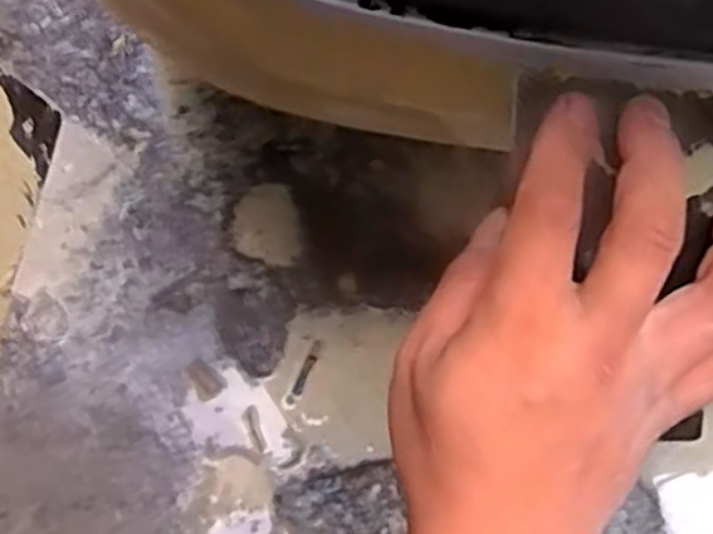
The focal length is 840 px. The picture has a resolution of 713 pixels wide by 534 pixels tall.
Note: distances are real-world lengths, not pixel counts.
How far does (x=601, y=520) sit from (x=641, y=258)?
0.084 meters

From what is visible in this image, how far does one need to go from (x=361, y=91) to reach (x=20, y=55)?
2.016 feet

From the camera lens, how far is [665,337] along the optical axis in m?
0.265

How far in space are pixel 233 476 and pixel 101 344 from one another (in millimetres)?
158

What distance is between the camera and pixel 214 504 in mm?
662

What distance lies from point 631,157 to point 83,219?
0.586m

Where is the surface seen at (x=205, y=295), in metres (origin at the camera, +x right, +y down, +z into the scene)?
(-0.130, 0.024, 0.718)

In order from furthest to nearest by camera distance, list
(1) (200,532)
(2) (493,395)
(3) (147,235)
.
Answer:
(3) (147,235) > (1) (200,532) > (2) (493,395)

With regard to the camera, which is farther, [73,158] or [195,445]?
[73,158]

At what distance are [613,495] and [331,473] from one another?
417mm

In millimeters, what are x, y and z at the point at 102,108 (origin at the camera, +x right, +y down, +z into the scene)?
(-240, -150, 777)

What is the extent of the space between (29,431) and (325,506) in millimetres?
252

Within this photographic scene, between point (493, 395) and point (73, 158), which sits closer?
point (493, 395)

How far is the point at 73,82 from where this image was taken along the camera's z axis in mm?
787

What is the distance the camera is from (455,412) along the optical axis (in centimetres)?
25.7

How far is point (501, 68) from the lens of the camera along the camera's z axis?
282 mm

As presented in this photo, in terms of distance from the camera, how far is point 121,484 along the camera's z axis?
0.666m

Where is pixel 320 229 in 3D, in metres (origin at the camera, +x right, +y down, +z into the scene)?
(-0.032, -0.034, 0.733)

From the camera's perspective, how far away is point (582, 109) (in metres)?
0.278

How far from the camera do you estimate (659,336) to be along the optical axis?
0.873 ft

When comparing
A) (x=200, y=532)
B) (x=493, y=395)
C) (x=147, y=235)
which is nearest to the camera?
(x=493, y=395)

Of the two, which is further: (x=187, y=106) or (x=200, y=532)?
(x=187, y=106)

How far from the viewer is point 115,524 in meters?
0.657
